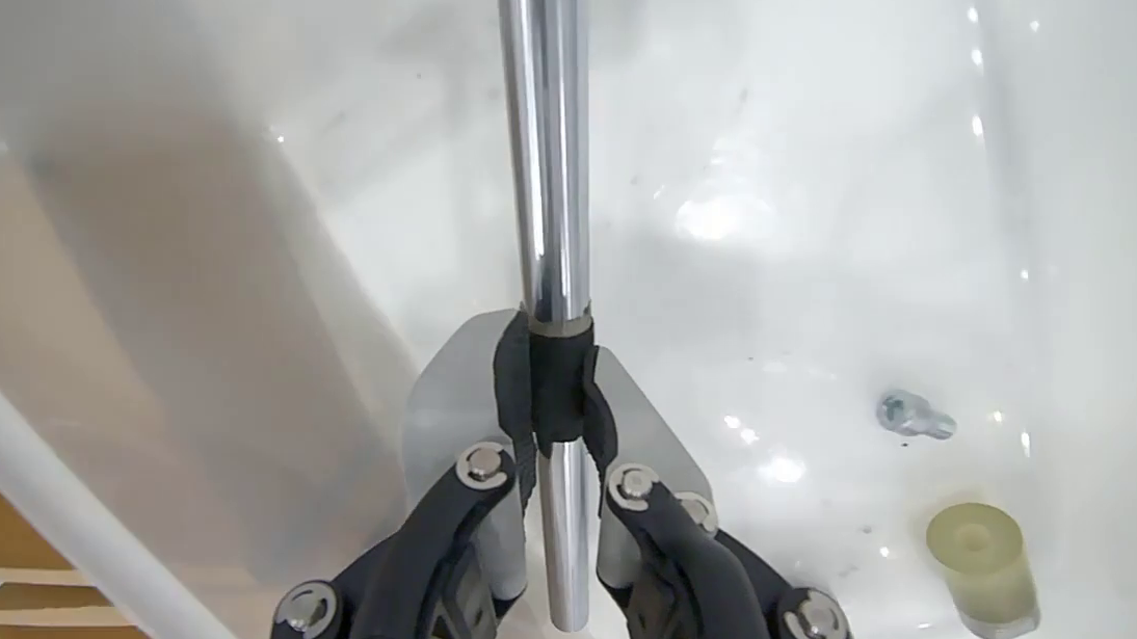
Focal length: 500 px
Should the camera swing right or left to bring the pale yellow bushing toward the centre of the view?

Right

If the pale yellow bushing were knocked straight sideways toward the farther of the photo's left and right edges, which edge would it head for, left or right?

Left

If the photo is cropped starting at the upper edge, would the small bolt at column 917, row 414 be removed before the pale yellow bushing?

Yes

Which of the small bolt at column 917, row 414 or the pale yellow bushing would a wiper moving downward from the image's top border reach sooner?

The small bolt

